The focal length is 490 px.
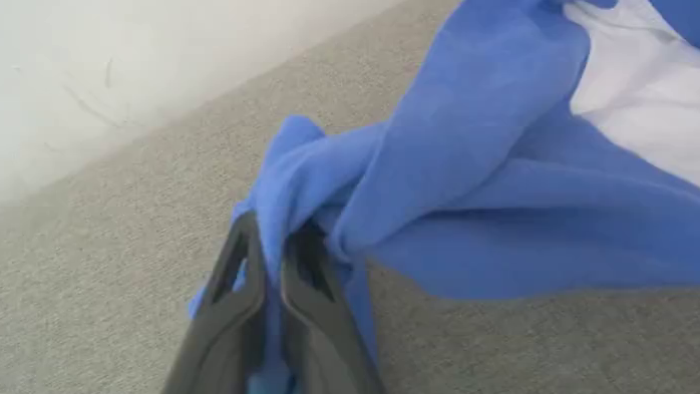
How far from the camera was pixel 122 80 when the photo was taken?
1.469 ft

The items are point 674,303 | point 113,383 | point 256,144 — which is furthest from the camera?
point 256,144

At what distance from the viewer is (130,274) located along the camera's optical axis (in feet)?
0.88

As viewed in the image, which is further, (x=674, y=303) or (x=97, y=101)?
(x=97, y=101)

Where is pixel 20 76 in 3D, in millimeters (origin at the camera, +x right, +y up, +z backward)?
(-292, 106, -403)

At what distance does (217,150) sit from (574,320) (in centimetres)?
21.9

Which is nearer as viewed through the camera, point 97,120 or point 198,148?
point 198,148

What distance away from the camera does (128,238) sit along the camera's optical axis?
0.936ft

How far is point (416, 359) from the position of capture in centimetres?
20.8

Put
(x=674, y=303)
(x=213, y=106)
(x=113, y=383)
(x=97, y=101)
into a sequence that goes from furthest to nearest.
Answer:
(x=97, y=101)
(x=213, y=106)
(x=113, y=383)
(x=674, y=303)

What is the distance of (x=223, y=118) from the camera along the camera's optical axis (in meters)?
0.34

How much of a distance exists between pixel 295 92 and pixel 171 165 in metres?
0.10

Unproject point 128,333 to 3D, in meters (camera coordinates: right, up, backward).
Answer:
(-0.110, -0.069, -0.243)

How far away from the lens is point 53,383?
0.24m

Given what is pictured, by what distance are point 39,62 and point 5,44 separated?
31mm

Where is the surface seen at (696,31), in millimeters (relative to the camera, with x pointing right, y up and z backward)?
(158, 76, -237)

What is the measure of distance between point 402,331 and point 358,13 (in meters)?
0.37

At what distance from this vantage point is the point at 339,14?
1.608 feet

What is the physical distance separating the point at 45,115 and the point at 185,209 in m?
0.26

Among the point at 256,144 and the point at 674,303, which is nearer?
the point at 674,303

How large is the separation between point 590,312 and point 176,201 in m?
0.22

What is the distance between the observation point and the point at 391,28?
358mm

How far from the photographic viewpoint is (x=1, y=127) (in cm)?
43.0
